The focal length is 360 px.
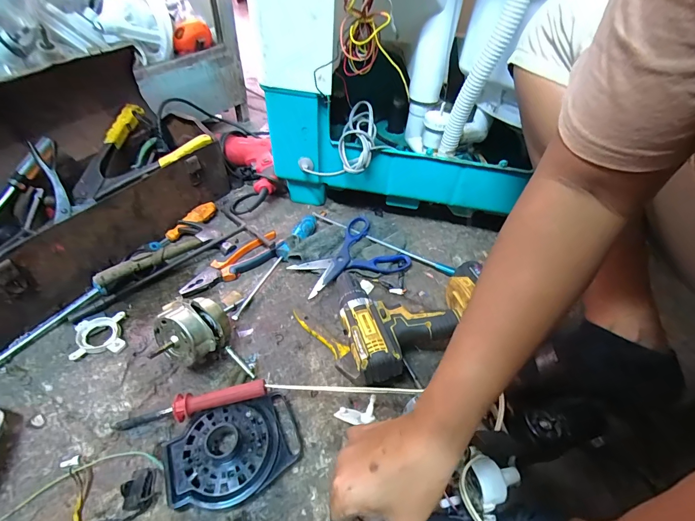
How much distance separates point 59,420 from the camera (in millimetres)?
426

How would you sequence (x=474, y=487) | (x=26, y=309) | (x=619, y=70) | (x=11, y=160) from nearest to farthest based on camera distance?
(x=619, y=70), (x=474, y=487), (x=26, y=309), (x=11, y=160)

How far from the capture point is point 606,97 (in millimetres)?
220

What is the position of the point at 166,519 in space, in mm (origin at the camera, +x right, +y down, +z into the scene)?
(-188, 268, 369)

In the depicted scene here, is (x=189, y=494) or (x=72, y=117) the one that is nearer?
(x=189, y=494)

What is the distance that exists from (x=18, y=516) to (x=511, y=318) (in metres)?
0.51

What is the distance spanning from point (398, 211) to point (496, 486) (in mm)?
523

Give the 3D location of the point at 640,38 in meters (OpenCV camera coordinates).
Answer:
(0.158, -0.120, 0.193)

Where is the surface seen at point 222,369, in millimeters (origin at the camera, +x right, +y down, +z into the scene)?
(-170, 149, 486)

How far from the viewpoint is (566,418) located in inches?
16.13

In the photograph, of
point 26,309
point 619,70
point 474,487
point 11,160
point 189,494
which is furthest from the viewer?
point 11,160

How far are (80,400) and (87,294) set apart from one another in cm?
16.8

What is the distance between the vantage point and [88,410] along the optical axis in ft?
1.42

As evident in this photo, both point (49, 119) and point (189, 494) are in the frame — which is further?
point (49, 119)

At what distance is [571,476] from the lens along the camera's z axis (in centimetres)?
40.1

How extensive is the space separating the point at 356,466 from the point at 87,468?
32.0 centimetres

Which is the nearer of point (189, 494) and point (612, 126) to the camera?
point (612, 126)

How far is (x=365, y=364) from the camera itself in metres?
0.43

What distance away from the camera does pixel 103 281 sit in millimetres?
494

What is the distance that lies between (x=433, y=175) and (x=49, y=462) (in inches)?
25.47

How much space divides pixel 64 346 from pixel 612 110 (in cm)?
64.6

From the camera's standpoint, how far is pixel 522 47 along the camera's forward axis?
41.1cm

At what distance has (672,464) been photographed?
415mm
